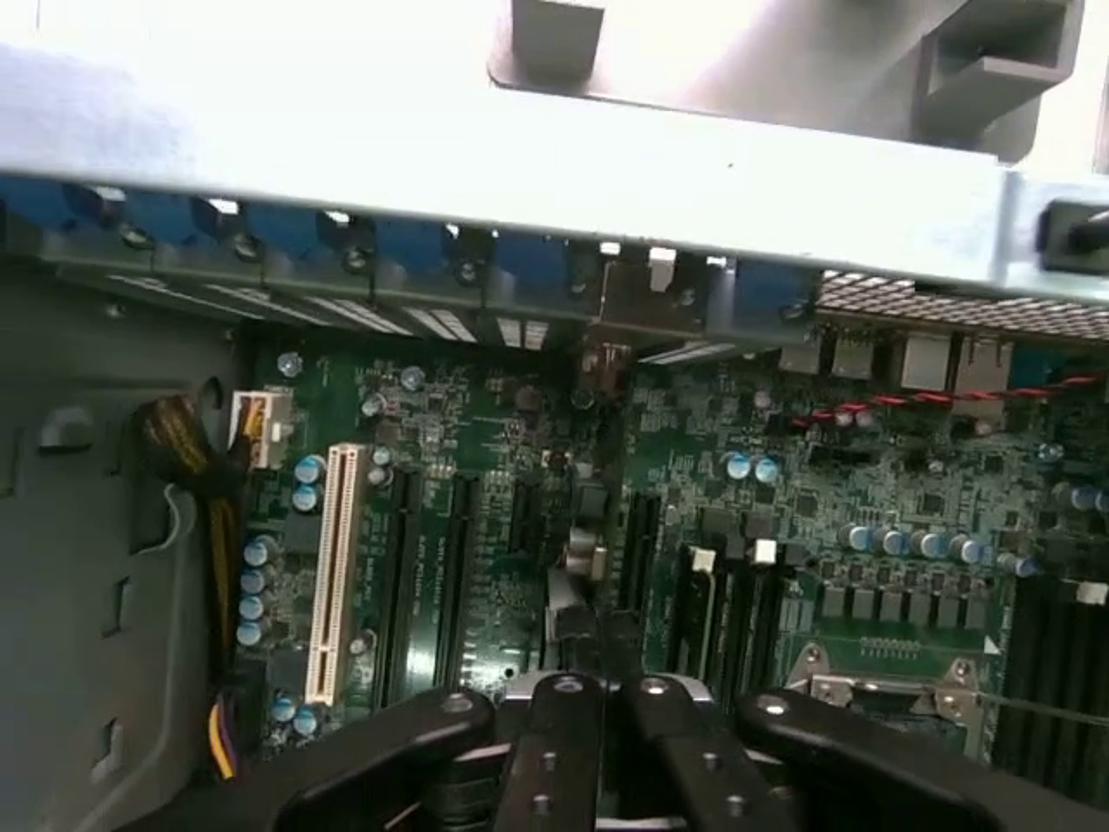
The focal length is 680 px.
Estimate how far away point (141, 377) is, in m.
0.173
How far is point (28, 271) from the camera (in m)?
0.130
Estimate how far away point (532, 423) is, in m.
0.235
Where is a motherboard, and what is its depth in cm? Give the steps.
Location: (810, 529)
Edge pixels: (249, 540), (1096, 548)
Span in the image = sqrt((1096 - 249)**2 + (548 - 540)**2) = 847 px
Actual span ~ 30.0 cm
Depth = focal length * actual span / span in the image = 680 * 30.0 / 847 = 24.1 cm
